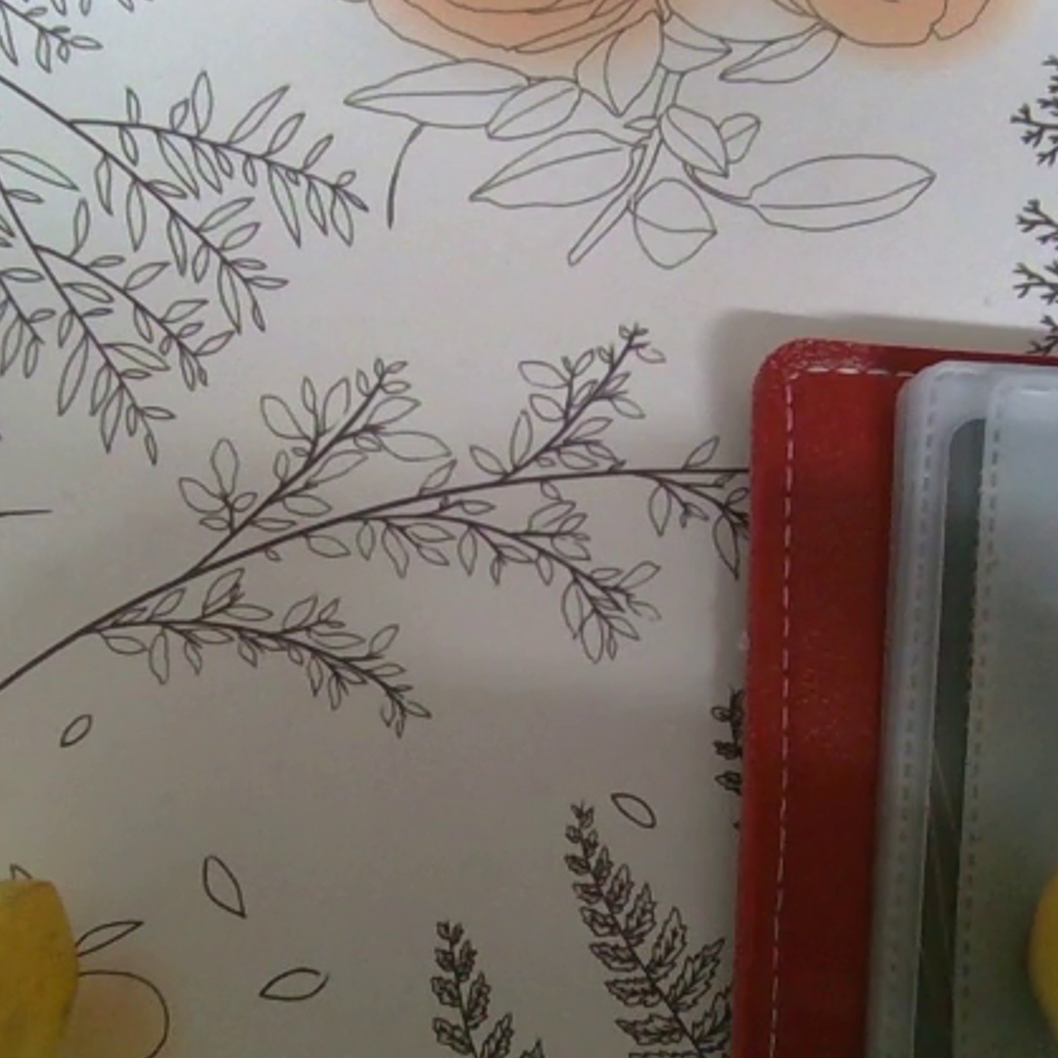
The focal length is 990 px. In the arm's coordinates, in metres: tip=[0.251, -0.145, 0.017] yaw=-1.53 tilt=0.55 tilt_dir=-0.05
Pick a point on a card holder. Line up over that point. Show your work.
Card holder: at (809, 758)
Going straight down, the gripper lands at: (553, 900)
Gap right in the image ≈ 0.025 m
Gap up in the image ≈ 0.015 m
Image right, in the arm's axes = (cos(yaw), sin(yaw)) = (cos(-1.53), sin(-1.53)) = (0.041, -0.999)
Image up, in the arm's axes = (-sin(yaw), cos(yaw)) = (0.999, 0.041)
Move = gap right × image right + gap up × image up = 0.025 × (0.041, -0.999) + 0.015 × (0.999, 0.041) = (0.016, -0.024) m
New position = tip + move = (0.251, -0.145) + (0.016, -0.024) = (0.267, -0.169) m
Distance to move = √(0.016² + (-0.024)²) = 0.029 m
Lined up to begin with (within 0.02 m)? 0.029 ≥ 0.02, so no
